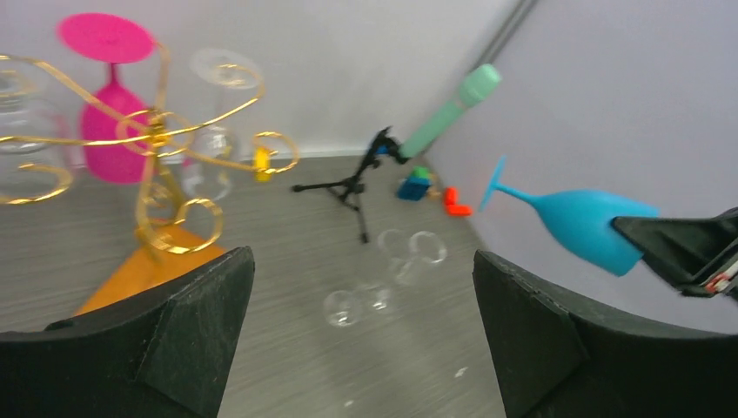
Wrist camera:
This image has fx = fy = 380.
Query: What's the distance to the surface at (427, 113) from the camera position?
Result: 101.9 cm
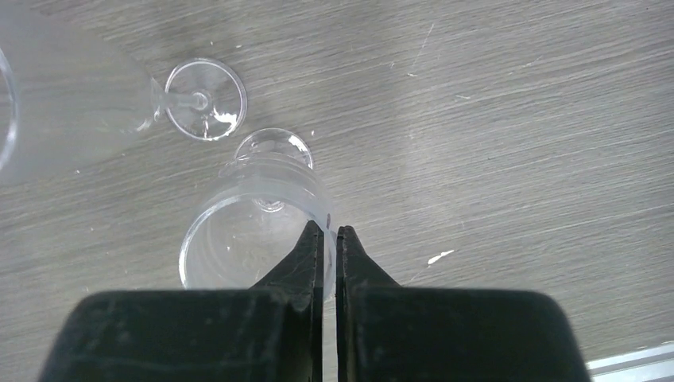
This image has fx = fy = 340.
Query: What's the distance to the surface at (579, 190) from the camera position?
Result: 31.2 cm
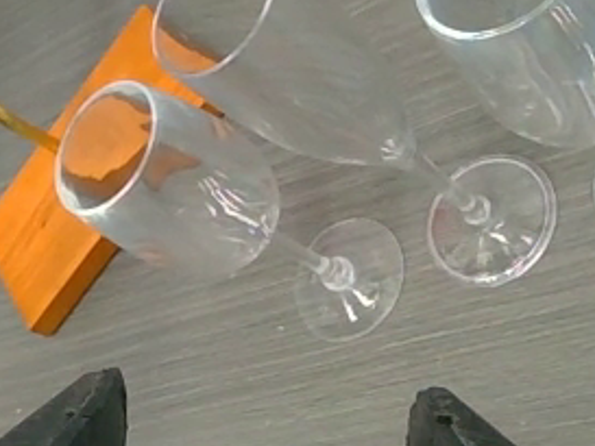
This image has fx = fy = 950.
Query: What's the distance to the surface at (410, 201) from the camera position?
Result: 50.3 cm
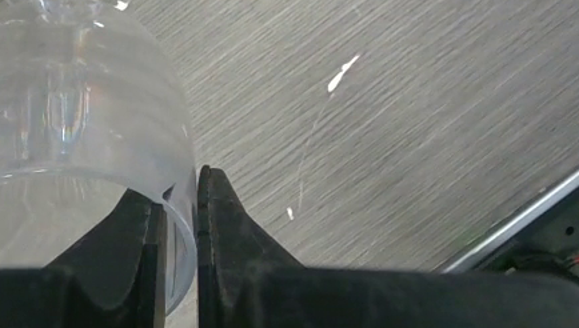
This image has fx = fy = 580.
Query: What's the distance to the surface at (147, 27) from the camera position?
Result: 29.6 cm
